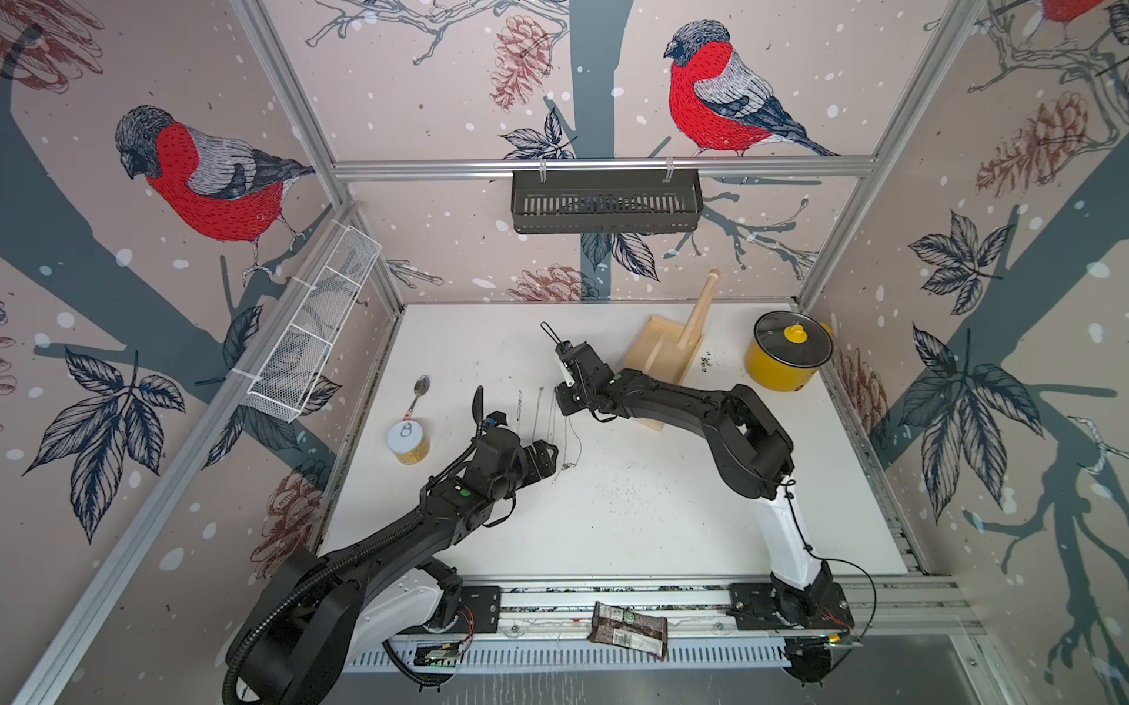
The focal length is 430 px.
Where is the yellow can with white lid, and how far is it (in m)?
(406, 439), 0.907 m
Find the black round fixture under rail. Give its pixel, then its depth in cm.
(812, 664), 71.1 cm
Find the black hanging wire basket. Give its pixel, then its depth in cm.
(581, 201), 106.9 cm
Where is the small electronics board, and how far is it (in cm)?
(446, 655), 71.2 cm
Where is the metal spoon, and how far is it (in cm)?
(421, 385), 103.6 cm
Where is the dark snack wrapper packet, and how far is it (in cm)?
(624, 627), 71.3 cm
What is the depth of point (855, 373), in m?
1.032
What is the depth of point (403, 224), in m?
1.079
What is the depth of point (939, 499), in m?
0.796
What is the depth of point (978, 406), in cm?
69.7
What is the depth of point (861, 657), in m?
0.701
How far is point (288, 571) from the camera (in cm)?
43.5
